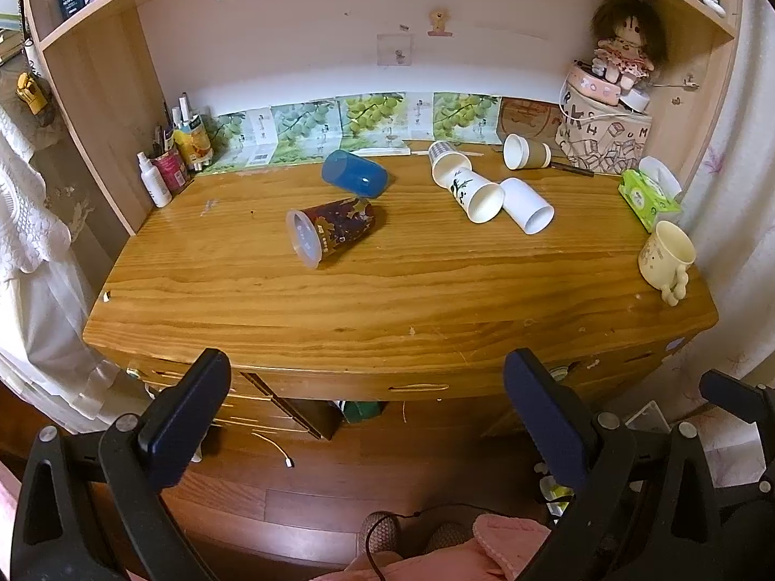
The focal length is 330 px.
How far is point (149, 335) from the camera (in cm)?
41.4
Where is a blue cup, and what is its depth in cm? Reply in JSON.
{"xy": [361, 176], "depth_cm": 55.0}
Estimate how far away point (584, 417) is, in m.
0.066
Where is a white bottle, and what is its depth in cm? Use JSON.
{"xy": [152, 181], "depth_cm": 57.9}
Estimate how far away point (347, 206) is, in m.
0.462
